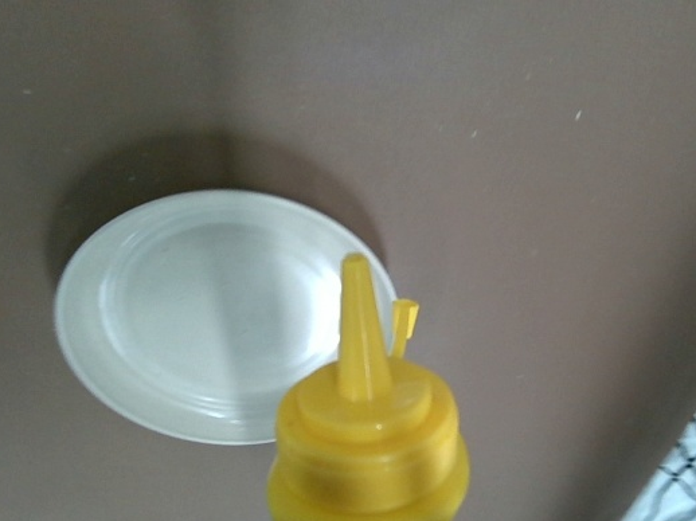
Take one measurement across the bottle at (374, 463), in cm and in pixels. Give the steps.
Actual size: about 4.2 cm
Endpoints: (277, 421), (462, 501)
Apparent size = sqrt((462 - 277)^2 + (501 - 421)^2) = 202 px
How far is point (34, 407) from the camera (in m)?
0.36
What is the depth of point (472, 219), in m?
0.34
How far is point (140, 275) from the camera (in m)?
0.30
